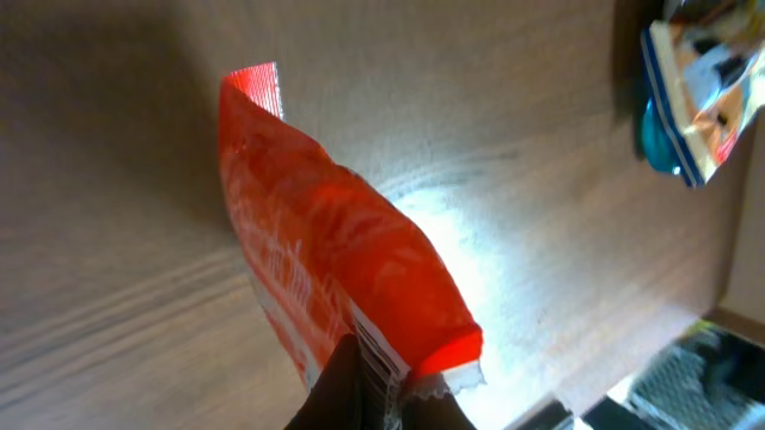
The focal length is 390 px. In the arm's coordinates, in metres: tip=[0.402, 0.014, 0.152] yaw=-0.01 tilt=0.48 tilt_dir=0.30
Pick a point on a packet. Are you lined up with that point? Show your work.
Packet: at (702, 55)
Going straight down, the gripper lands at: (263, 203)
Error right in the image ~ 0.321 m
Error up in the image ~ 0.094 m
Image right, in the arm's axes = (cos(yaw), sin(yaw)) = (cos(-0.01), sin(-0.01)) = (1.000, -0.010)
Image up, in the arm's axes = (-sin(yaw), cos(yaw)) = (0.010, 1.000)
Move = error right * image right + error up * image up = 0.321 * (1.000, -0.010) + 0.094 * (0.010, 1.000) = (0.322, 0.091) m
Target = tip + move = (0.402, 0.014) + (0.322, 0.091) = (0.724, 0.105) m
Length of the move = sqrt(0.322**2 + 0.091**2) = 0.335 m
Lined up (within 0.02 m)? 0.335 >= 0.02, so no
